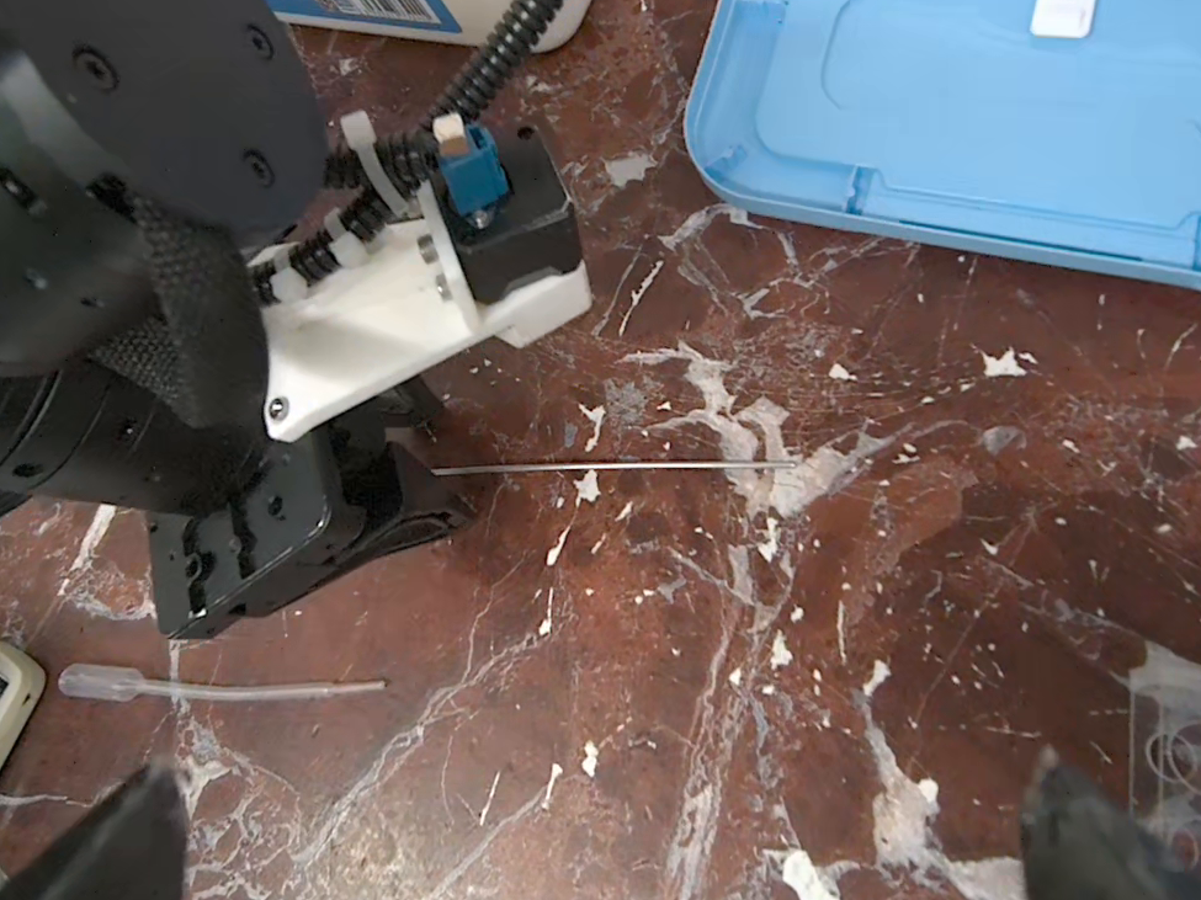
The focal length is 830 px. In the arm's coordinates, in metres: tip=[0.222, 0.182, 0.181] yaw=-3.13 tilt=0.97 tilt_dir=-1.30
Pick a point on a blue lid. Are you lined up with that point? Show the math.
Blue lid: pixel (1136, 12)
Where the gripper would land if it went straight down: (790, 777)
Gap right in the picture ≈ 0.144 m
Gap up in the picture ≈ 0.222 m
Picture right, in the arm's axes = (cos(yaw), sin(yaw)) = (cos(-3.13), sin(-3.13)) = (-1.000, -0.012)
Picture up, in the arm's axes = (-sin(yaw), cos(yaw)) = (0.012, -1.000)
Move = gap right × picture right + gap up × picture up = 0.144 × (-1.000, -0.012) + 0.222 × (0.012, -1.000) = (-0.141, -0.224) m
New position = tip + move = (0.222, 0.182) + (-0.141, -0.224) = (0.081, -0.042) m
Length of the move = √((-0.141)² + (-0.224)²) = 0.265 m
Lined up (within 0.02 m)? 0.265 ≥ 0.02, so no
